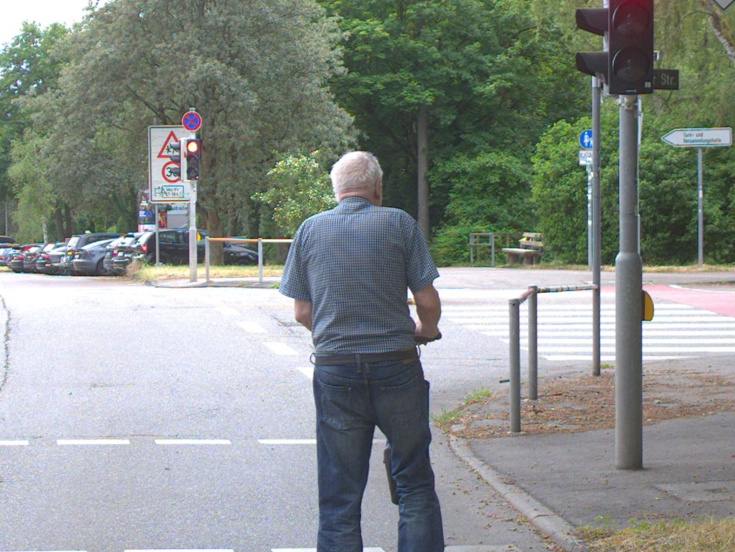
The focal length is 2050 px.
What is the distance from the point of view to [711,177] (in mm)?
44188

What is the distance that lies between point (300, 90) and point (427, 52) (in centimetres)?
924

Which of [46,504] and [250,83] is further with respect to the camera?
[250,83]

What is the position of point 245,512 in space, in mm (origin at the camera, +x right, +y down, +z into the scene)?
(-669, 1290, 11251)

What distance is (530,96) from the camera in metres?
62.3

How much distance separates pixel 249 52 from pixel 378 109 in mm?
8848

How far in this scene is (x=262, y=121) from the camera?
50952 millimetres

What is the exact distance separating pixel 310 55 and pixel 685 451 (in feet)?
128

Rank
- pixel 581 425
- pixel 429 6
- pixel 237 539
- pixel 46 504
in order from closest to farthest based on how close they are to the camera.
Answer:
pixel 237 539 < pixel 46 504 < pixel 581 425 < pixel 429 6

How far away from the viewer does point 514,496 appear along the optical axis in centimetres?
1181

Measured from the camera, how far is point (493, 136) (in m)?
61.8

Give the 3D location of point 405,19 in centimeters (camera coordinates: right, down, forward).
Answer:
(112, -758, 6117)

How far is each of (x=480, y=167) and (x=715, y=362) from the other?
39095 mm

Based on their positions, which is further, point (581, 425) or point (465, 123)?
point (465, 123)

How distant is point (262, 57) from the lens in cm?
5102

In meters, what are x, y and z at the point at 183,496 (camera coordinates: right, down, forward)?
(-1.06, 1.25, 11.74)

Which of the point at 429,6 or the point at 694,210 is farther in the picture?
the point at 429,6

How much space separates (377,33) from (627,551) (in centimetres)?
5175

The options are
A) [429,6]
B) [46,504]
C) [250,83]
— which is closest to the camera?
[46,504]

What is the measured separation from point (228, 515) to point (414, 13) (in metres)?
50.2

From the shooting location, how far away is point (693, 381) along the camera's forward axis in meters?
19.3

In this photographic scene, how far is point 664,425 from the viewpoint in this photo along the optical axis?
50.0 ft

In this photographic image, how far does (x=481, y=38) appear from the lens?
61573 mm
